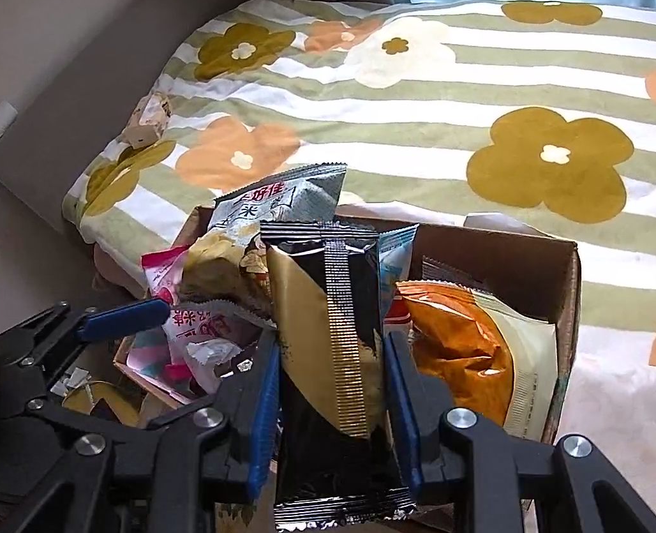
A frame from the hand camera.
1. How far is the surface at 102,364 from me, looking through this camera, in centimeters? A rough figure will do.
110 cm from the camera.
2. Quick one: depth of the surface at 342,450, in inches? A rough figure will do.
Maybe 4 in.
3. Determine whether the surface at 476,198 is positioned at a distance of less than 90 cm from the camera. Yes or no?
Yes
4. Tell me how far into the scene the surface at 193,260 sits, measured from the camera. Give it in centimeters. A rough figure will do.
The camera is 24 cm from the surface at 193,260.
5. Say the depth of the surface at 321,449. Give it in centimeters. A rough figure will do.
10 cm, roughly.
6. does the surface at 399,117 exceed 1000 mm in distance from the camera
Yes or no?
No
